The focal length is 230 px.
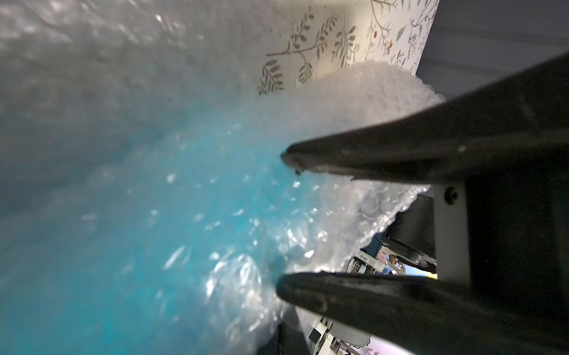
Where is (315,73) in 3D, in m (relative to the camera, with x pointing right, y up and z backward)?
(0.022, 0.069, -0.167)

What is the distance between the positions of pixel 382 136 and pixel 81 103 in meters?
0.09

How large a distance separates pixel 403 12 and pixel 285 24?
0.23 m

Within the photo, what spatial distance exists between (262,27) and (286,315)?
0.12 m

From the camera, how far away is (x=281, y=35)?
125 mm

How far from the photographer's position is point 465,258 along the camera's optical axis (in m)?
0.09

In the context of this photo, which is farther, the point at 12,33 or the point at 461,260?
the point at 461,260

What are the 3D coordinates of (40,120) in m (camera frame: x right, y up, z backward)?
(-0.065, 0.014, -0.061)

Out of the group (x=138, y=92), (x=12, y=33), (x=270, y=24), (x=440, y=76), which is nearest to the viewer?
(x=12, y=33)

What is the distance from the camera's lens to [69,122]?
0.216 ft

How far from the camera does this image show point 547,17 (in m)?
0.38

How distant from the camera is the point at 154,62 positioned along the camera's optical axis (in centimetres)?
7.8

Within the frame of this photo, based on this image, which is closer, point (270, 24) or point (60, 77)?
point (60, 77)

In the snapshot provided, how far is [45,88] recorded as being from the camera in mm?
59

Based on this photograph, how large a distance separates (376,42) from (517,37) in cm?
36.7

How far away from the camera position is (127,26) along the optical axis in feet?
0.23

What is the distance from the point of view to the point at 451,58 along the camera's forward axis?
18.85 inches
